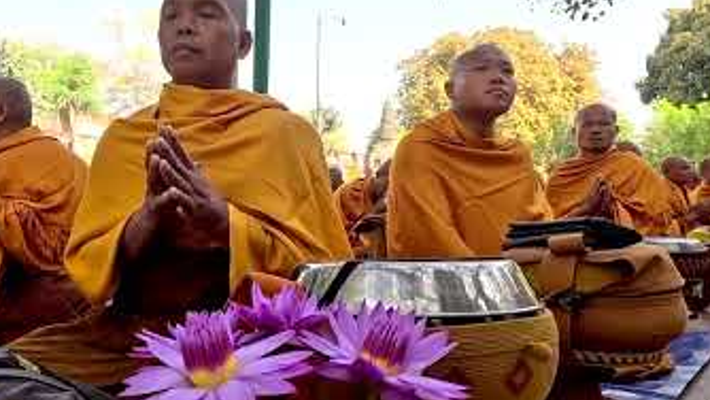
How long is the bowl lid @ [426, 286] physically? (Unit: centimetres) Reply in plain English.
Judging from the image, the bowl lid @ [426, 286] is about 25 centimeters long.
